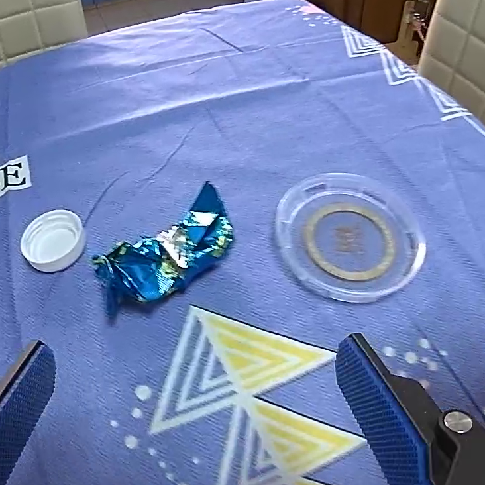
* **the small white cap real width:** 4.1 cm
